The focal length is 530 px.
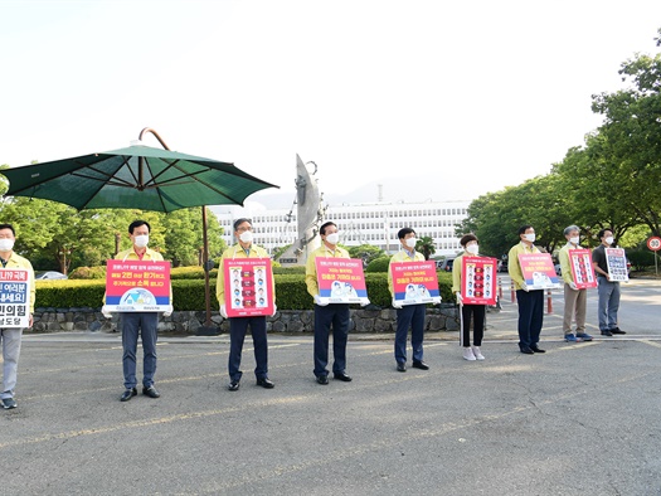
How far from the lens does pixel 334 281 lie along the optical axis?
6.56 metres

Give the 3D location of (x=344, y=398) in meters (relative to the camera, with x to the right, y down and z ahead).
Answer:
(0.15, 1.61, 5.64)

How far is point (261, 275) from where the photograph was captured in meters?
6.36

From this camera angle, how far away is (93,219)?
4293 centimetres

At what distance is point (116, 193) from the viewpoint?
9.51 meters

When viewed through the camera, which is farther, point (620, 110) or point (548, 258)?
point (620, 110)

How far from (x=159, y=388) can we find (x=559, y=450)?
4.39 metres

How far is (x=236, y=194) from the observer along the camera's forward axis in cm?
941

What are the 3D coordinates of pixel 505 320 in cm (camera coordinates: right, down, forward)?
(429, 177, 1306)

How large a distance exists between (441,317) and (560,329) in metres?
2.61

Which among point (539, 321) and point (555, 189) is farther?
point (555, 189)

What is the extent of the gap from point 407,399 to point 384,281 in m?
5.61

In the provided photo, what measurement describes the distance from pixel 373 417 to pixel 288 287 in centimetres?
648

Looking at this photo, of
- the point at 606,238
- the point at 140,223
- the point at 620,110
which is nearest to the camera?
the point at 140,223

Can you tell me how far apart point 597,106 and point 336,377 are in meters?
24.6

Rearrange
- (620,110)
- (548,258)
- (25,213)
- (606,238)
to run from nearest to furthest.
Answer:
1. (548,258)
2. (606,238)
3. (620,110)
4. (25,213)

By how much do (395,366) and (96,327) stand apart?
26.2ft

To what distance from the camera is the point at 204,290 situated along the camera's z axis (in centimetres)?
1150

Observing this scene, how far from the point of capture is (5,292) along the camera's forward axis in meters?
5.56

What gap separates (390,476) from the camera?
3580 mm

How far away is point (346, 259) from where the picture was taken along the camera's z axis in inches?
267

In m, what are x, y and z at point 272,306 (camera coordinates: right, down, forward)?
(-0.70, 0.70, 6.31)

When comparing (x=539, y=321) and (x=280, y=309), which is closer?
(x=539, y=321)
